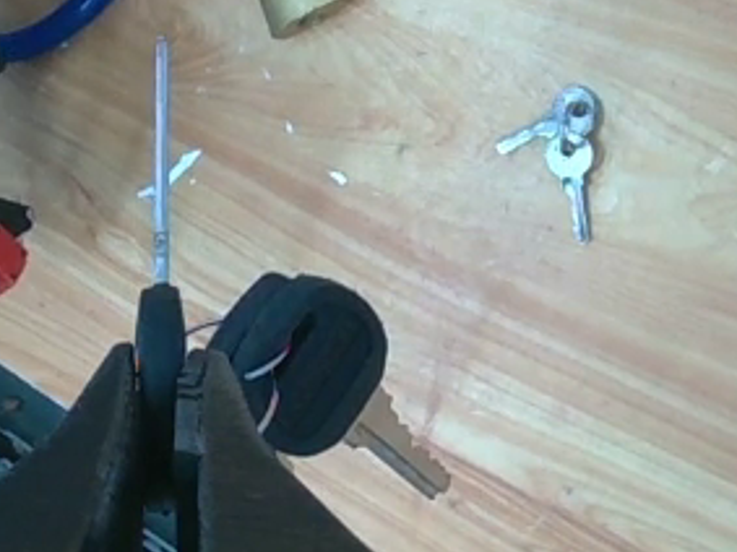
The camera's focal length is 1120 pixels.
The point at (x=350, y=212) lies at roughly 391mm from the camera.
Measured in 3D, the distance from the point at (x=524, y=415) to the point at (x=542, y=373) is 15mm.
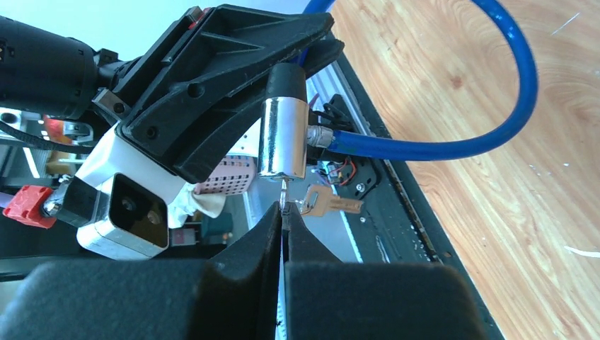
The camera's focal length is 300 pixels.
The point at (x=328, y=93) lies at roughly 604mm from the camera.
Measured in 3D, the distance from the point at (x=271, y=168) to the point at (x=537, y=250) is 280mm.
